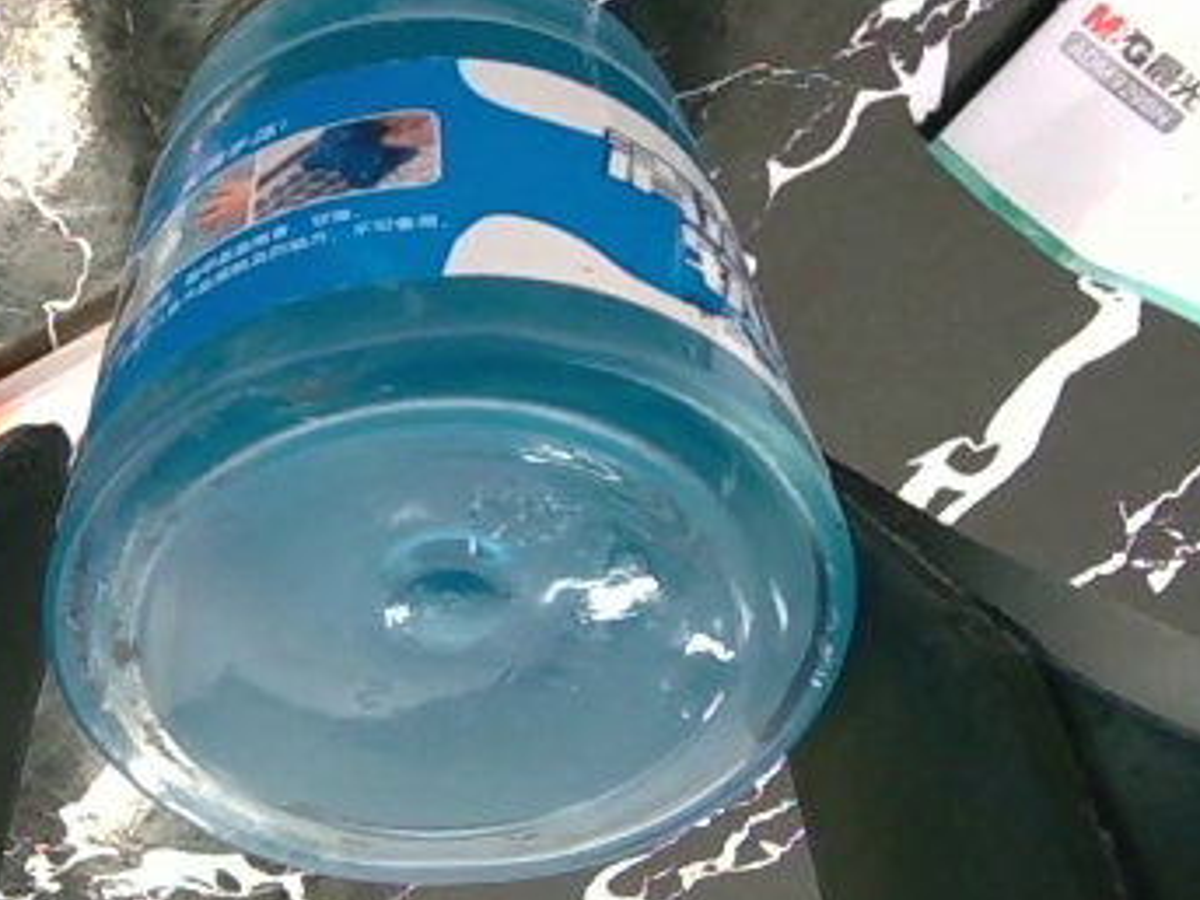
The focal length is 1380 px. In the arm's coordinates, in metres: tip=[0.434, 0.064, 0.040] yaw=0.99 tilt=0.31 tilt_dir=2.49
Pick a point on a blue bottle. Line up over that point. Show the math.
Blue bottle: pixel (449, 583)
Spot straight below the gripper: (396, 459)
Gap right in the image ~ 0.004 m
Gap up in the image ~ 0.022 m, ignoring height (the point only appears below the landing spot because of the viewpoint)
Image right, in the arm's axes = (cos(yaw), sin(yaw)) = (cos(0.99), sin(0.99)) = (0.549, 0.836)
Image up, in the arm's axes = (-sin(yaw), cos(yaw)) = (-0.836, 0.549)
Move = gap right * image right + gap up * image up = 0.004 * (0.549, 0.836) + 0.022 * (-0.836, 0.549) = (-0.016, 0.015) m
New position = tip + move = (0.434, 0.064) + (-0.016, 0.015) = (0.418, 0.079) m
Length of the move = sqrt((-0.016)**2 + 0.015**2) = 0.022 m
Lined up before moving (within 0.02 m)? 0.022 >= 0.02, so no
